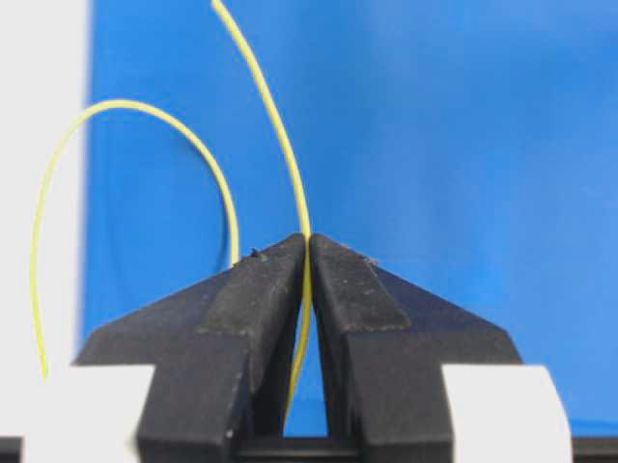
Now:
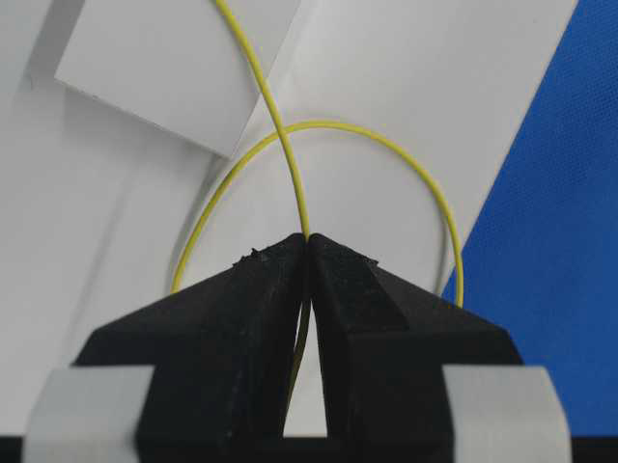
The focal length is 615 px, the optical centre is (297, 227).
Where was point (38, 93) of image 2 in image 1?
out of view
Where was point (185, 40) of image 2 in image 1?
out of view
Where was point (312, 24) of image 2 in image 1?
out of view
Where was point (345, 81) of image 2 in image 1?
out of view
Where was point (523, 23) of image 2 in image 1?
out of view
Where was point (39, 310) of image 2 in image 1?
out of view
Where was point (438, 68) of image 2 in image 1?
out of view
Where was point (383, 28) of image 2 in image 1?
out of view
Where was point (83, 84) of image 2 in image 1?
out of view
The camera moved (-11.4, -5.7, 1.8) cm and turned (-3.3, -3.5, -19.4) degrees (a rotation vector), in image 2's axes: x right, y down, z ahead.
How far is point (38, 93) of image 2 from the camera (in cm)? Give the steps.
Same point in image 1: out of view, so can't triangulate
Estimated depth ≈ 18.5 cm
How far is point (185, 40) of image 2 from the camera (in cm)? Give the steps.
Same point in image 1: out of view, so can't triangulate
Estimated depth ≈ 17.6 cm
